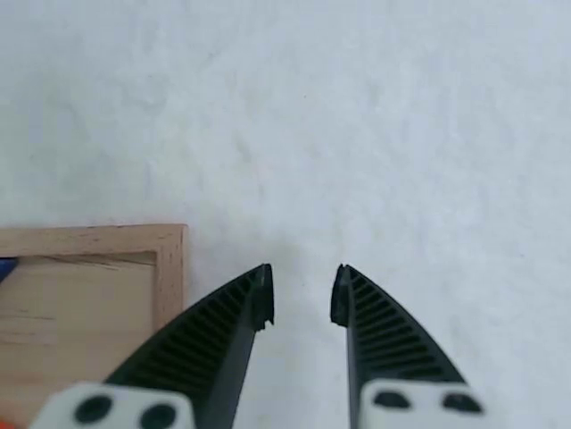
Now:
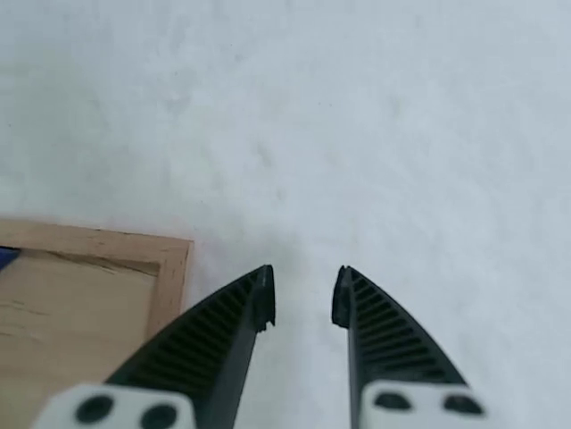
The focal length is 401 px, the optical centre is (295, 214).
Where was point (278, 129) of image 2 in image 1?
[258, 124]
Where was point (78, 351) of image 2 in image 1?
[80, 355]
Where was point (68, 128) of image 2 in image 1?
[52, 139]
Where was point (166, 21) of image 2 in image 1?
[138, 24]
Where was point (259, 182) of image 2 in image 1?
[242, 180]
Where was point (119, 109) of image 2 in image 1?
[99, 116]
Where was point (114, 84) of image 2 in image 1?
[93, 91]
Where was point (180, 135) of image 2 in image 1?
[161, 138]
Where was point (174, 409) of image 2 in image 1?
on the gripper
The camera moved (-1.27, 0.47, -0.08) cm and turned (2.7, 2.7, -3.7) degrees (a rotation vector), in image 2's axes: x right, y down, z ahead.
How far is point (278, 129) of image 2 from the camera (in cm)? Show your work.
In image 1: (258, 124)
Lens distortion: small
Corrected for the turn = (258, 124) rotated by (-2.7, -2.7, 3.7) degrees = (245, 140)
Shift in x = 245 - 278 = -33 px
Pixels from centre = 245 - 295 = -50 px
Depth = (focal length * move right - pixels from centre * move ahead) / shift = (401 * (-1.27) - (-50) * (-0.08)) / (-33) = (-509.27 - 4) / (-33) = -513.27 / (-33) = 15.6 cm
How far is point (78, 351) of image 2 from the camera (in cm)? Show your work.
In image 1: (80, 355)
Lens distortion: small
Corrected for the turn = (80, 355) rotated by (-2.7, -2.7, 3.7) degrees = (41, 365)
Shift in x = 41 - 78 = -37 px
Pixels from centre = 41 - 295 = -254 px
Depth = (focal length * move right - pixels from centre * move ahead) / shift = (401 * (-1.27) - (-254) * (-0.08)) / (-37) = (-509.27 - 20.32) / (-37) = -529.59 / (-37) = 14.3 cm
